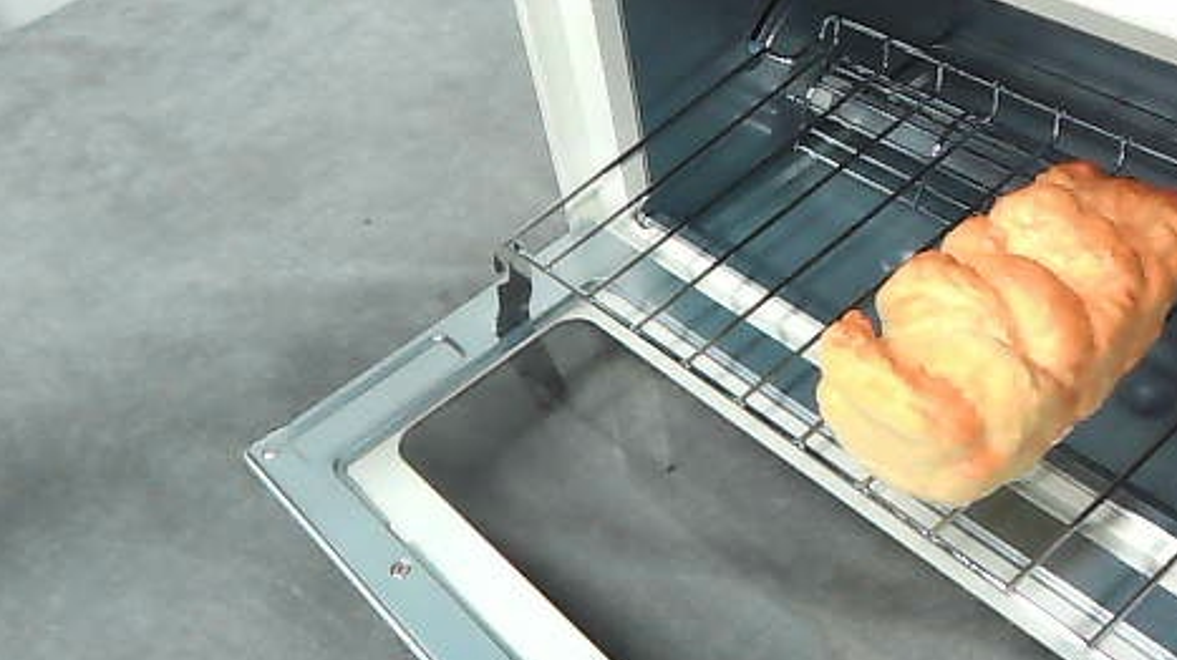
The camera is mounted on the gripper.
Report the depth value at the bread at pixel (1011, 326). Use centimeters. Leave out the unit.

27.3

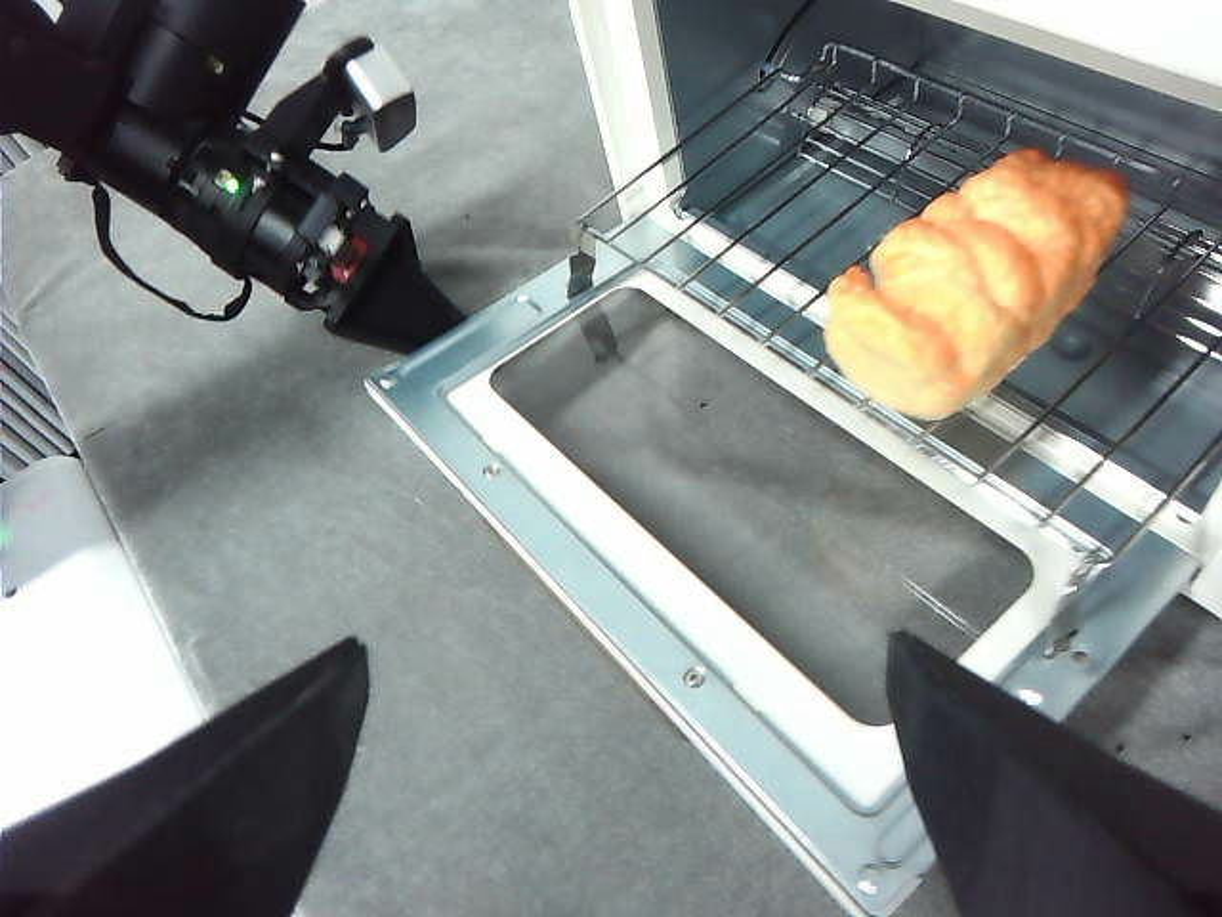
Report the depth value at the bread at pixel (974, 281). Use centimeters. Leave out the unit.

26.4

